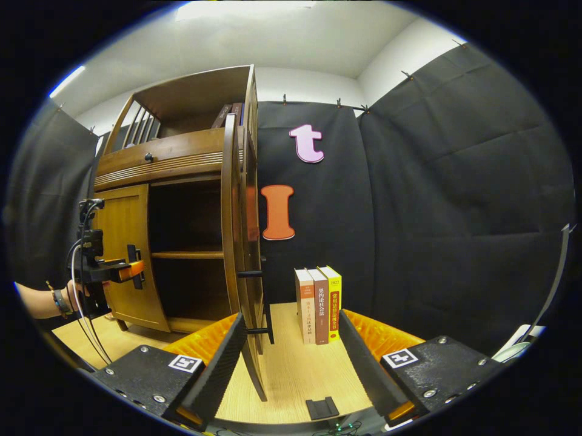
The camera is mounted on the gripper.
Q1. what is distance of the surface at (213, 178) to the camera
A1. The camera is 483mm from the surface at (213, 178).

Q2. What's the distance to the surface at (348, 152) from the camera position?
A2. It's 1133mm away.

Q3. Identify the one closer to the camera: the surface at (160, 100) or the surface at (321, 114).
A3. Closer: the surface at (160, 100)

Q4. What depth would a depth sensor at the camera report for the surface at (381, 161)?
A4. Roughly 1056mm.

Q5. Say how far the surface at (348, 152) is from the surface at (376, 254).
A5. About 738mm.

Q6. Please report the distance between the lens and the surface at (272, 232).
A6. Estimated at 1025mm.

Q7. Would you say the surface at (376, 254) lies more than 500mm from where the camera is?
A7. yes

